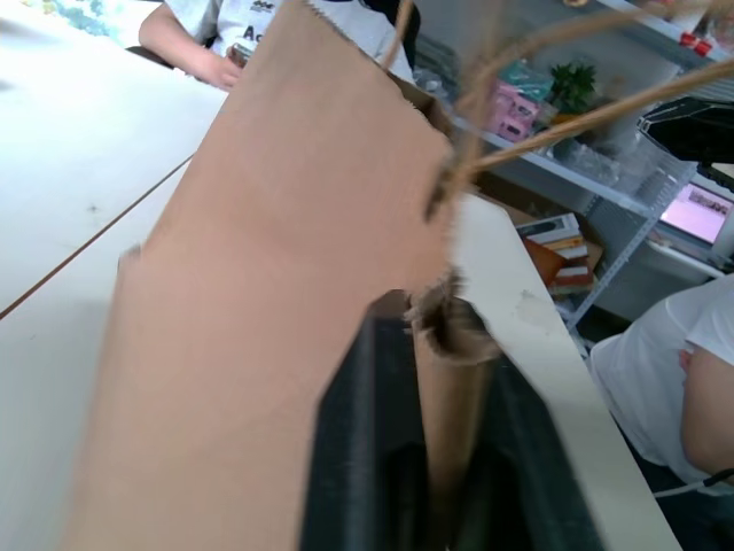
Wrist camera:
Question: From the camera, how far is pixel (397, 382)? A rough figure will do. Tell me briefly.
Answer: Estimated at 64mm.

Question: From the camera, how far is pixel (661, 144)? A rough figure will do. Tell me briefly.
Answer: Estimated at 220mm.

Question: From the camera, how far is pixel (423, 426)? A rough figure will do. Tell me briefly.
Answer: Estimated at 61mm.

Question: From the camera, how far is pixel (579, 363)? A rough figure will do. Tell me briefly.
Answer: Estimated at 439mm.

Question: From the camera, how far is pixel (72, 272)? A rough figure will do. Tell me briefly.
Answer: Estimated at 248mm.

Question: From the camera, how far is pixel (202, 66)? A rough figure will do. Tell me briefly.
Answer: Estimated at 936mm.

